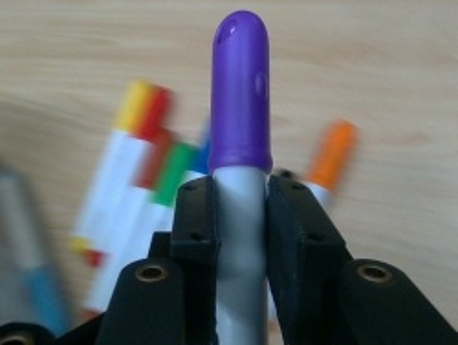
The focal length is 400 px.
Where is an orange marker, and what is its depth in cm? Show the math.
Pixel: (332, 156)
Endpoints: (316, 154), (342, 166)
Size in pixels = √((342 − 316)² + (166 − 154)²) = 29 px
True size ≈ 1.7 cm
Distance from the camera = focal length × true size ÷ size in pixels = 400 × 1.7 ÷ 29 = 23.4 cm
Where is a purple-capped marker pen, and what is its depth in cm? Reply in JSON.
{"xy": [240, 156], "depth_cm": 10.5}
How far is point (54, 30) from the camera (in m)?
0.378
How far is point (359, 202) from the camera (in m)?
0.231
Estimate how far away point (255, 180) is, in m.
0.104
